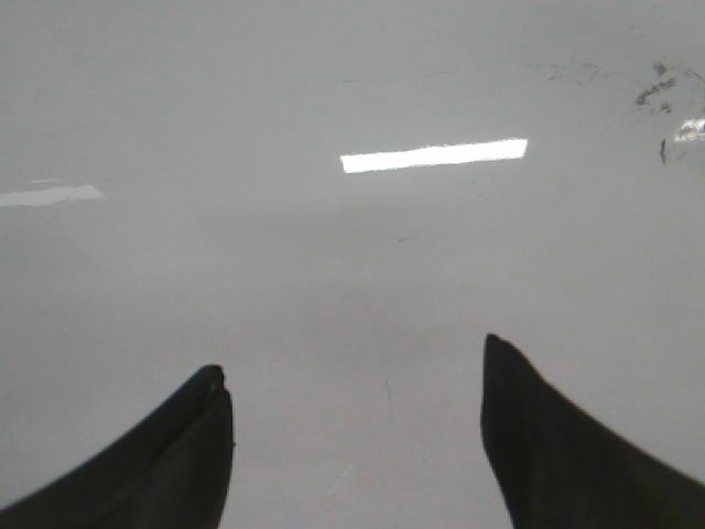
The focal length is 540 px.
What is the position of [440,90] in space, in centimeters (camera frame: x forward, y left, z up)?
(33.7, -5.6, 10.0)

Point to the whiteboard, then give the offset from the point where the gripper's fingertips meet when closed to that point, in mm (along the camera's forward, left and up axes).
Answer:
(353, 266), offset (235, 0, 23)

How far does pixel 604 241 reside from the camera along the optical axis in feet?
1.121

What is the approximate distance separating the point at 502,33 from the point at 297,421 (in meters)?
0.280

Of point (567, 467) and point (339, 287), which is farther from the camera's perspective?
point (339, 287)

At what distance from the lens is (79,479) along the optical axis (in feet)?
0.240

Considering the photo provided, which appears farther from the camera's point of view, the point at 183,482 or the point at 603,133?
the point at 603,133

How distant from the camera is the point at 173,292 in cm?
36.2

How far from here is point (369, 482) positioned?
14.52 inches

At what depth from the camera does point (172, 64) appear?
34.6 centimetres

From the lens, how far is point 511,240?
344mm

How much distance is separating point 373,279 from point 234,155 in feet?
0.394

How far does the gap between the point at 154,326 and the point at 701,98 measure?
373mm

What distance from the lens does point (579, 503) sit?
0.239 feet

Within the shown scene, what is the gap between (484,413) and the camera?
0.382 feet

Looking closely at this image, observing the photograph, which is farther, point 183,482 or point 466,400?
point 466,400

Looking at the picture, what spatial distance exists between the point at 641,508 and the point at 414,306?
0.289 metres

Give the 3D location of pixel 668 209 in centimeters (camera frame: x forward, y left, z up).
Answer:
(33.8, -19.7, 2.6)
